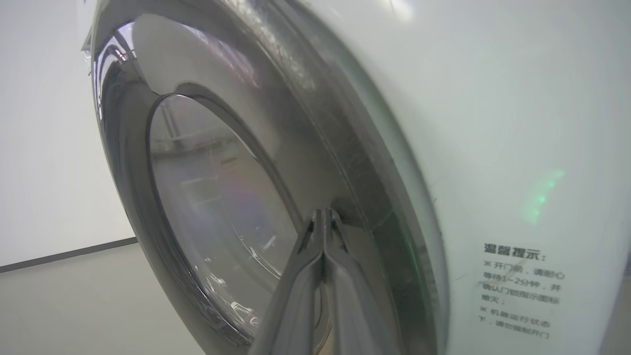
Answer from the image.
If you measured from the camera, would pixel [514, 19] or pixel [149, 333] be closer?
Answer: Pixel [514, 19]
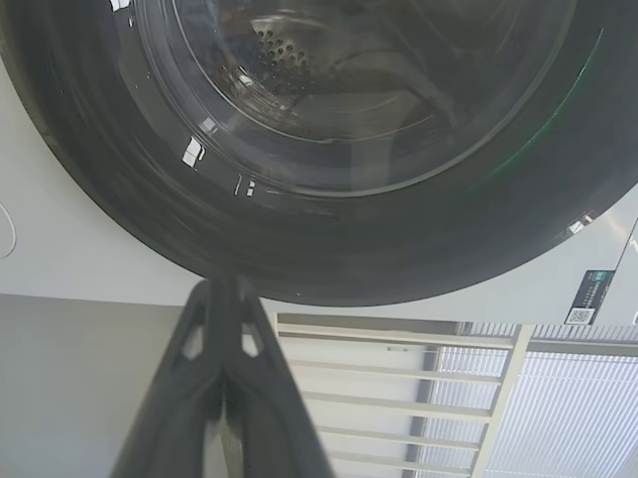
If you measured from the camera, would pixel [5, 120] or pixel [567, 312] be closer?
Answer: Pixel [5, 120]
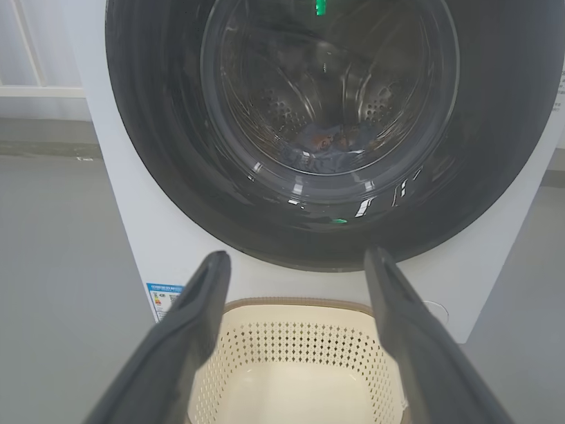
If you measured from the camera, would pixel [337, 390] or pixel [339, 213] be closer?
Answer: Pixel [339, 213]
